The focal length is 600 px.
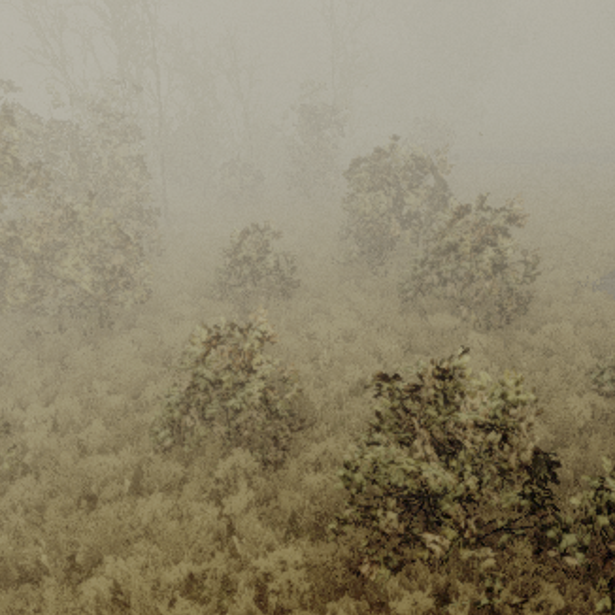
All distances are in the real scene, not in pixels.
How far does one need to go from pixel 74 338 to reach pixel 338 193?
52.9ft

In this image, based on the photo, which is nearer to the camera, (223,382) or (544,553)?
(544,553)

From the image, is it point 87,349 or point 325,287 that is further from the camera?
point 325,287

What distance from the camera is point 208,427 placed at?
397 inches

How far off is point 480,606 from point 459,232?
7877mm

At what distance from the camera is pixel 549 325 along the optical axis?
492 inches

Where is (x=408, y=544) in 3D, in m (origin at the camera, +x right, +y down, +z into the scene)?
(1.23, 2.90, 7.74)

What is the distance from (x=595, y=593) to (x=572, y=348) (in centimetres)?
609

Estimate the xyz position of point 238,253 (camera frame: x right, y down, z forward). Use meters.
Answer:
(-1.68, -1.34, 14.42)

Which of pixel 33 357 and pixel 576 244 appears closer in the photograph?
pixel 33 357

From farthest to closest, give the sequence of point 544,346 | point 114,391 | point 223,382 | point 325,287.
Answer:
point 325,287 → point 544,346 → point 114,391 → point 223,382

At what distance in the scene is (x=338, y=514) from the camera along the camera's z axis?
7675 mm

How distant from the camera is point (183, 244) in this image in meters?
20.2

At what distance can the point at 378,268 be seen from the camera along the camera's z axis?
16.7 m

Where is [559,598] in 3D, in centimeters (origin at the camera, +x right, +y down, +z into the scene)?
(255, 294, 644)

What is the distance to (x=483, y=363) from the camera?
11090 millimetres

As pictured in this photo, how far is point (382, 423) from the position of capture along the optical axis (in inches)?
269

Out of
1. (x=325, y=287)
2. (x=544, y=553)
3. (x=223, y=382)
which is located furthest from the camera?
(x=325, y=287)

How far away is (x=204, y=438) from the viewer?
8.88 m
